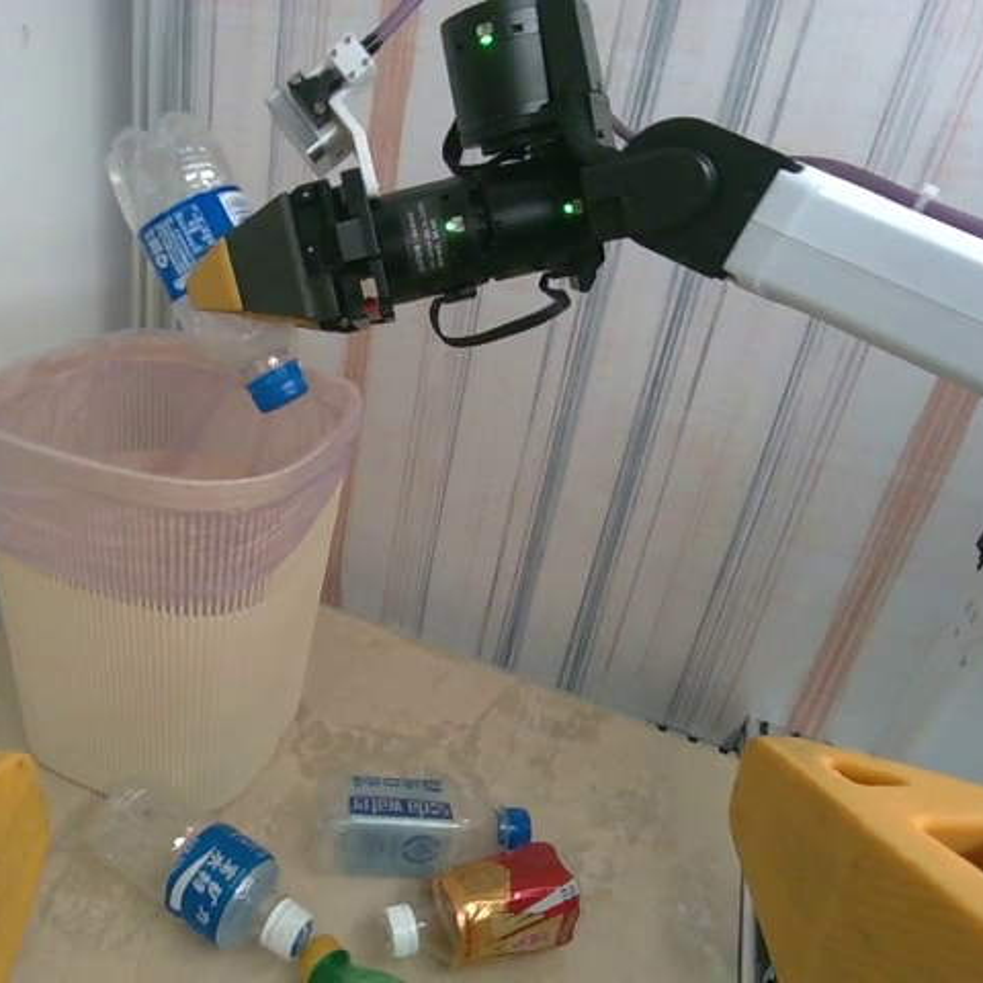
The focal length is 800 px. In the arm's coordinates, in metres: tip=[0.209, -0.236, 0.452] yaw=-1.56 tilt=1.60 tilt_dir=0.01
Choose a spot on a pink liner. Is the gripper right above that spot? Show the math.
Pink liner: pixel (138, 533)
Spot straight below the gripper: below the picture
Gap right in the picture ≈ -0.128 m
Gap up in the picture ≈ 0.360 m
Picture right, in the arm's axes = (cos(yaw), sin(yaw)) = (cos(-1.56), sin(-1.56)) = (0.011, -1.000)
Picture up, in the arm's axes = (-sin(yaw), cos(yaw)) = (1.000, 0.011)
Move = gap right * picture right + gap up * picture up = -0.128 * (0.011, -1.000) + 0.360 * (1.000, 0.011) = (0.359, 0.132) m
Target = tip + move = (0.209, -0.236) + (0.359, 0.132) = (0.568, -0.104) m
Distance to move = sqrt(0.359^2 + 0.132^2) = 0.382 m
Lined up (within 0.02 m)? 0.382 >= 0.02, so no
